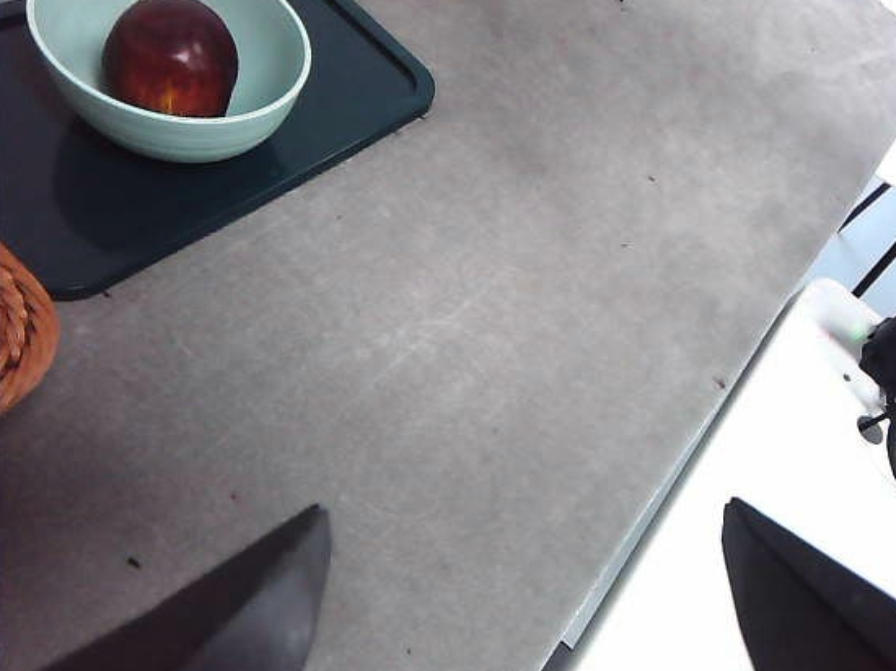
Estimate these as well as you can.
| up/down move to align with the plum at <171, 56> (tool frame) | 3.0 inches up |
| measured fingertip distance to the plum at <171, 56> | 12.5 inches |
